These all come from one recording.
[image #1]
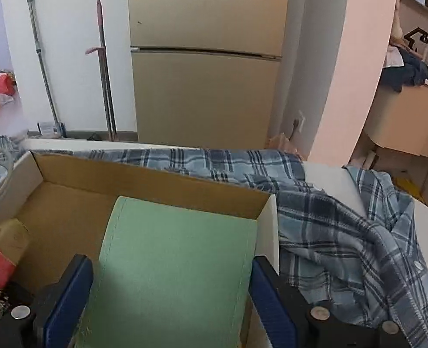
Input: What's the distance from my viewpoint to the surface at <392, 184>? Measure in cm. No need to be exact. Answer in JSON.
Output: {"result_cm": 29}
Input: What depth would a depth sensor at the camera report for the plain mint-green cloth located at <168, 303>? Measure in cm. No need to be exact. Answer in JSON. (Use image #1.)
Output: {"result_cm": 10}
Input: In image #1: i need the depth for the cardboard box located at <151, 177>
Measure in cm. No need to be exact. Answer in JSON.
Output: {"result_cm": 23}
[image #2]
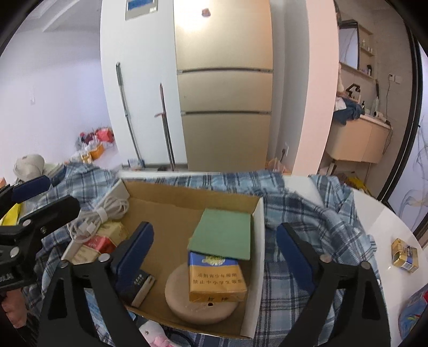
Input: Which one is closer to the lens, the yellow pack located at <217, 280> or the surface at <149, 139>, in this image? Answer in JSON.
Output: {"result": "yellow pack located at <217, 280>"}
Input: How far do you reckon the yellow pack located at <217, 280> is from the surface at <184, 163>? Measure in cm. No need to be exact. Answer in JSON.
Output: {"result_cm": 158}
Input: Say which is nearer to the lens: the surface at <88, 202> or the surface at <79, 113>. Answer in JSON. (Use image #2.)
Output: {"result": "surface at <88, 202>"}
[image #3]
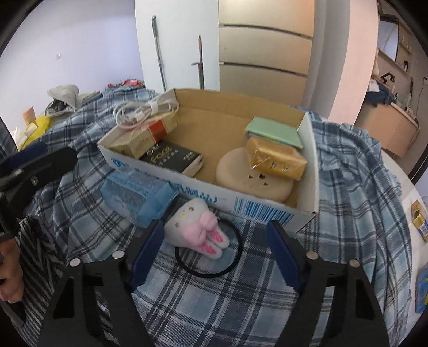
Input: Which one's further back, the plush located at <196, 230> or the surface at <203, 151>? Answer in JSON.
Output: {"result": "surface at <203, 151>"}
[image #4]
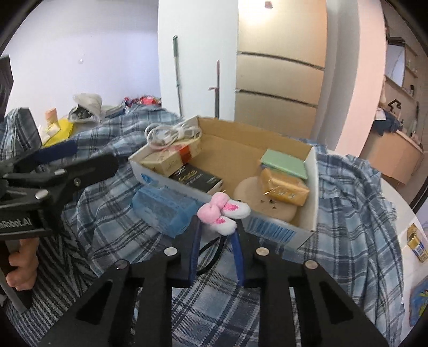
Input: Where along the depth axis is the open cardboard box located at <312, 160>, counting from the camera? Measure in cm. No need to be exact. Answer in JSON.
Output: {"result_cm": 23}
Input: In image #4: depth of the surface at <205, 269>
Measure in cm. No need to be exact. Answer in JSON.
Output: {"result_cm": 14}
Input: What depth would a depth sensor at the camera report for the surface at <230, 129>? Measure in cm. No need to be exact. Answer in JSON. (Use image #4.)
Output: {"result_cm": 31}
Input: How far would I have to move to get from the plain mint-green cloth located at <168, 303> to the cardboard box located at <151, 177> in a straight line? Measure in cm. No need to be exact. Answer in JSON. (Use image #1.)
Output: {"result_cm": 14}
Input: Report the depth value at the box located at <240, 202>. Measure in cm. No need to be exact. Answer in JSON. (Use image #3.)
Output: {"result_cm": 13}
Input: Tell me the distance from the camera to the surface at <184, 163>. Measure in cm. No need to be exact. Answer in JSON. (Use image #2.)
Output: {"result_cm": 166}
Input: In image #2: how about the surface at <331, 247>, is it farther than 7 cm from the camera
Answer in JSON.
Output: {"result": true}
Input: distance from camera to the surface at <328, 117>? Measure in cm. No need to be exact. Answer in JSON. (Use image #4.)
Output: {"result_cm": 108}
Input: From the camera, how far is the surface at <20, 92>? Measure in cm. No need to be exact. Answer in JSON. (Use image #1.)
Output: {"result_cm": 135}
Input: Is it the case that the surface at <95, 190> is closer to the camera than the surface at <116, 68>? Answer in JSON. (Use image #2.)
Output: {"result": true}
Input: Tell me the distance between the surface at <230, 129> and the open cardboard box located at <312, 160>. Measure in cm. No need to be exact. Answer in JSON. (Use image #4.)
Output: {"result_cm": 16}
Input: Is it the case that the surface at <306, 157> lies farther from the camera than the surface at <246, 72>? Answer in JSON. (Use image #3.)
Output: {"result": false}
